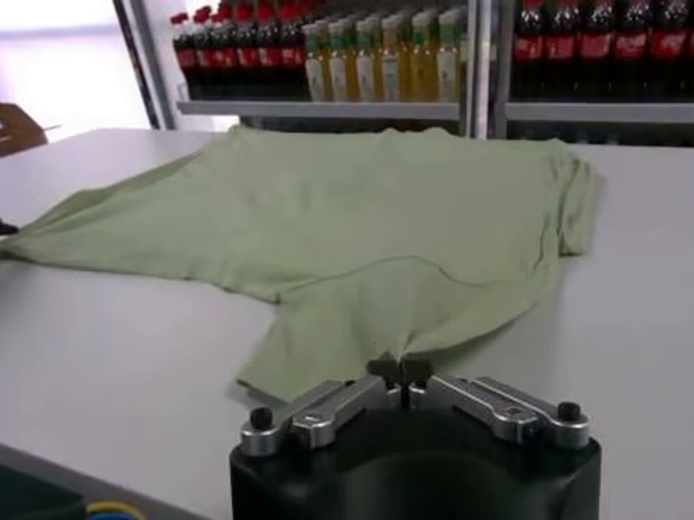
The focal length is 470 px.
[request] Please tell me whether the surface at [159, 257] or the surface at [575, 137] is farther from the camera.
[reply] The surface at [575, 137].
[request] Kindly provide the distance between the surface at [20, 45] and the surface at [612, 472].
[reply] Around 3159 mm.
[request] which one closer to camera, the surface at [265, 214] or the surface at [20, 45]?
[reply] The surface at [265, 214].
[request] the depth at the surface at [505, 171]?
[reply] Around 534 mm.
[request] Please tell me the depth of the surface at [612, 472] as seen from the camera.
[reply] Around 218 mm.
[request] How far does the surface at [267, 301] lie from the point of view of this shot?
[reply] Around 379 mm.
[request] What's the 3D distance the surface at [159, 257] to the surface at [267, 301]?
[reply] Around 138 mm.
